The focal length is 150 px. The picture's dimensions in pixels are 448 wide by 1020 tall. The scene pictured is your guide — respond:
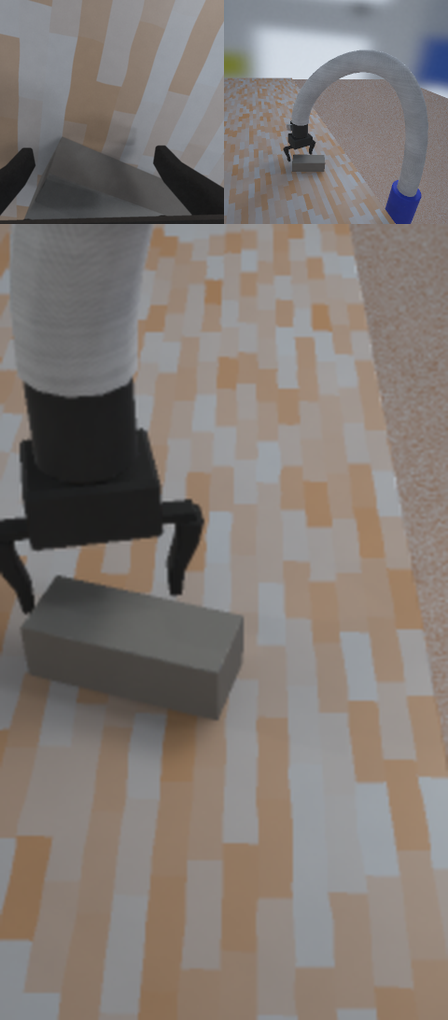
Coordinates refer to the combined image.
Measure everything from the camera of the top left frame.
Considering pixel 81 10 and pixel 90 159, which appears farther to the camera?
pixel 90 159

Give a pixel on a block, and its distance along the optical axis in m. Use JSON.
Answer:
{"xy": [98, 188], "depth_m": 0.087}

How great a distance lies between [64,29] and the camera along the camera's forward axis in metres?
0.084

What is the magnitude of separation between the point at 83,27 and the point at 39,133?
0.258 ft

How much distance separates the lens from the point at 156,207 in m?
0.102

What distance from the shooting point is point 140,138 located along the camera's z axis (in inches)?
4.69

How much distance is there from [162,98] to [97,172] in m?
0.067

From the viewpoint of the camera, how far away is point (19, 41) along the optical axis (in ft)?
0.272

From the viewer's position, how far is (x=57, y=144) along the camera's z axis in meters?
0.113

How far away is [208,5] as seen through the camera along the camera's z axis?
3.53 inches

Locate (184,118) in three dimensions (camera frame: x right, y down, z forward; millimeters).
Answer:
(53, 5, 117)

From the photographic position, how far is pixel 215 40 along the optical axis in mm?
97

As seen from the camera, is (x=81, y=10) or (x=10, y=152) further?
(x=10, y=152)

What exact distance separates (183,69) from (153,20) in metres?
0.036

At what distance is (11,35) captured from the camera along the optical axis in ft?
0.266

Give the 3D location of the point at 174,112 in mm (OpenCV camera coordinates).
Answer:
(45, 0, 114)

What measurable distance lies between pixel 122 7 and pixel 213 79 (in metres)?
0.075
